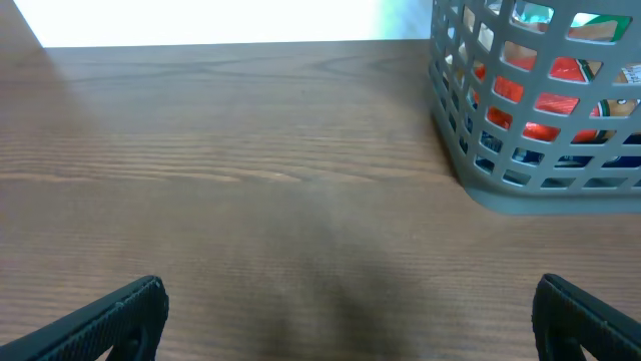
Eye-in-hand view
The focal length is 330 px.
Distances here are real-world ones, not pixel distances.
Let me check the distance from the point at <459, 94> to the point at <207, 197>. approx. 0.250 m
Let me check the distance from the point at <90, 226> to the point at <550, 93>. approx. 0.379 m
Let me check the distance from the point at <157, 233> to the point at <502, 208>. approx. 0.305 m
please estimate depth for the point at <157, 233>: approx. 0.284 m
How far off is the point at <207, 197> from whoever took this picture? approx. 0.314 m
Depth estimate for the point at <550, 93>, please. approx. 0.206 m
